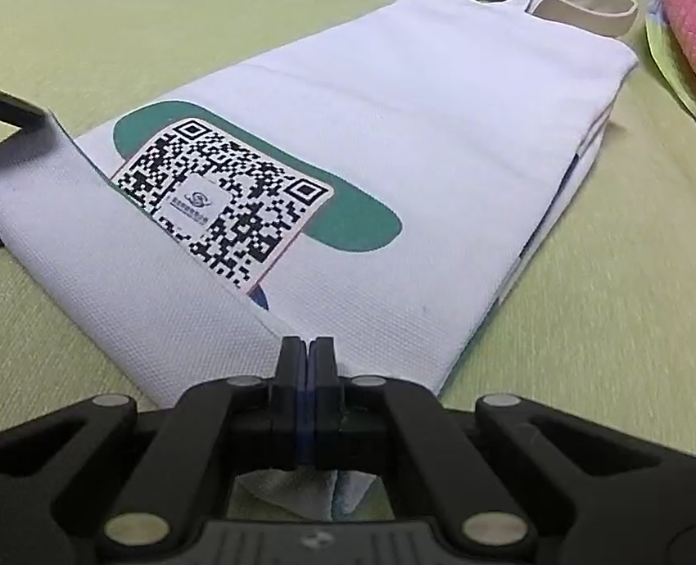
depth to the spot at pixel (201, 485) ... 6.7 centimetres
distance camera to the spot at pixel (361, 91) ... 25.9 centimetres
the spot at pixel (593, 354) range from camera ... 19.7 centimetres
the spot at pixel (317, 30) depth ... 39.2 centimetres
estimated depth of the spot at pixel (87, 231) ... 17.3 centimetres
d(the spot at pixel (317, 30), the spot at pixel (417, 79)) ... 14.7 centimetres
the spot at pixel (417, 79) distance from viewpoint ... 27.8 centimetres
